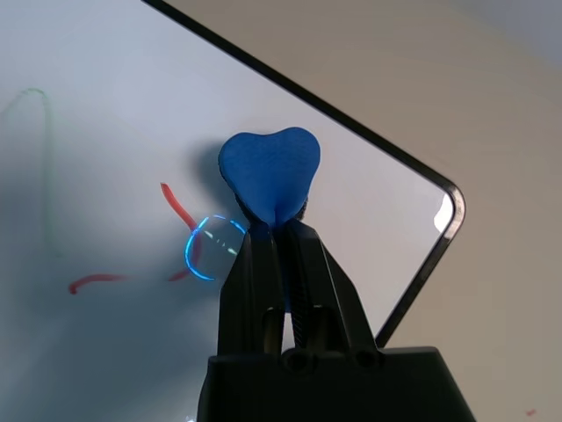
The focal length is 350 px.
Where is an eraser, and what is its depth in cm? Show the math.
Pixel: (270, 172)
Edge pixels: (227, 183), (315, 174)
Size in pixels = √((315 - 227)² + (183 - 174)²) = 88 px
True size ≈ 3.5 cm
Distance from the camera = focal length × true size / size in pixels = 350 × 3.5 / 88 = 13.9 cm
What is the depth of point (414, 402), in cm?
6.3
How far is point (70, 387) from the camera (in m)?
0.172
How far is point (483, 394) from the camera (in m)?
0.196
